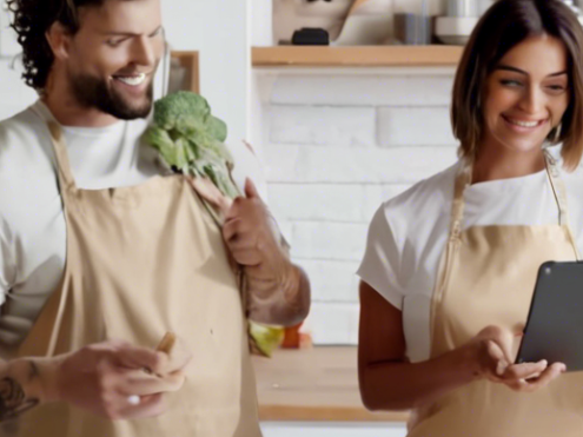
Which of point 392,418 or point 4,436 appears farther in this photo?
point 392,418

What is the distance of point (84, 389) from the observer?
1.54 m

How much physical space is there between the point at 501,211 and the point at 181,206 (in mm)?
507

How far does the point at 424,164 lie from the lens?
307cm

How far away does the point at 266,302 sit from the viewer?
1790 millimetres

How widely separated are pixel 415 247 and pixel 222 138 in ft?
1.17

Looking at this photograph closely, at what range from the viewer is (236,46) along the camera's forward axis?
2.55 m

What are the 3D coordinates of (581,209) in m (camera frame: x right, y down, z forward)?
(0.46, -0.01, 1.82)

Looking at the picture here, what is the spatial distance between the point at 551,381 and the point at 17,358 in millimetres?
806

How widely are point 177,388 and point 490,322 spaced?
516 mm

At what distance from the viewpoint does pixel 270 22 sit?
2.96 metres

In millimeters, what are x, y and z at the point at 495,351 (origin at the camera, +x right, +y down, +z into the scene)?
(291, 190, 1648)

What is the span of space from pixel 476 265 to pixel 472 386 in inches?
7.4

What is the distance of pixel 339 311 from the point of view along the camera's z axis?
312cm

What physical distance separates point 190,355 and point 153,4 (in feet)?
1.69

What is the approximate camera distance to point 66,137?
5.64 feet

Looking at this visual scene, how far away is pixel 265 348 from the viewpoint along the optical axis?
2.78 m

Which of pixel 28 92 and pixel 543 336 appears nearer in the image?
pixel 543 336

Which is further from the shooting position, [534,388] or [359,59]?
[359,59]

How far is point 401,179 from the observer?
121 inches

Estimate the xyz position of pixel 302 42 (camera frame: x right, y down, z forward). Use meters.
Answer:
(0.03, -0.43, 2.82)
